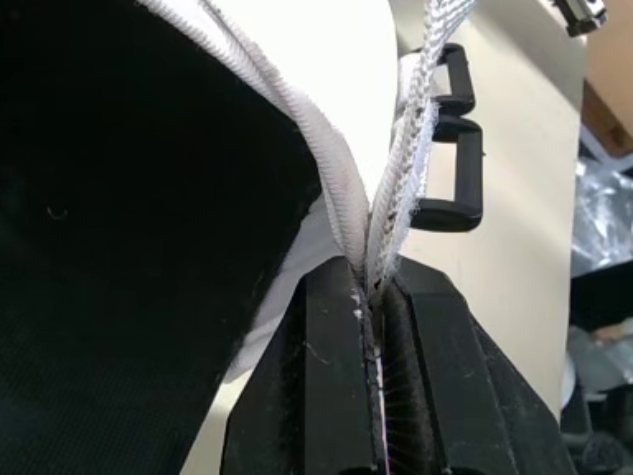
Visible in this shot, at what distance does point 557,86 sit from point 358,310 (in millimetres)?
296

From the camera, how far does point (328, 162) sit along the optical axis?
0.277 ft

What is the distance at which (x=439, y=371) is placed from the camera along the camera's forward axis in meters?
0.067

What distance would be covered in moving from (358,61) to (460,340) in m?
0.046

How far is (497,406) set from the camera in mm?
64

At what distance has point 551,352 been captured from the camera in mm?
255

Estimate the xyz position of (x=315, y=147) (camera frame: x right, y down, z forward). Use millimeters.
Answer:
(0, -12, 83)

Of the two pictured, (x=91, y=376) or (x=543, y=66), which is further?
(x=543, y=66)

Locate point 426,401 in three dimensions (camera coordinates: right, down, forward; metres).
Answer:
(0.011, 0.016, 0.065)

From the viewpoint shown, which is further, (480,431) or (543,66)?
(543,66)

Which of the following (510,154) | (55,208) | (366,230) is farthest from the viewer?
(510,154)

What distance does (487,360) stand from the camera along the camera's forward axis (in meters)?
0.072

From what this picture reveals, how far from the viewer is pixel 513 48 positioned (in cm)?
31.9

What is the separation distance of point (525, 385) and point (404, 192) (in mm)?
28

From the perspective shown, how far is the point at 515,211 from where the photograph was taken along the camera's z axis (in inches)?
10.71

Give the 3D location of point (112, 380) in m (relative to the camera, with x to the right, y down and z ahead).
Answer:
(-0.037, 0.026, 0.116)

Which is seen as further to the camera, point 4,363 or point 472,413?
point 4,363

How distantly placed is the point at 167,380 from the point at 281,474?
0.214 ft

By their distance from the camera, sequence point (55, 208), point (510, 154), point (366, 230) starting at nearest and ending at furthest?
1. point (366, 230)
2. point (55, 208)
3. point (510, 154)

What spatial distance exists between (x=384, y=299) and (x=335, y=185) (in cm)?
1.6

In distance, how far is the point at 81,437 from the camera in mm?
111

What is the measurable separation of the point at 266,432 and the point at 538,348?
208 mm

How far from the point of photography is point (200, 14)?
0.079 meters
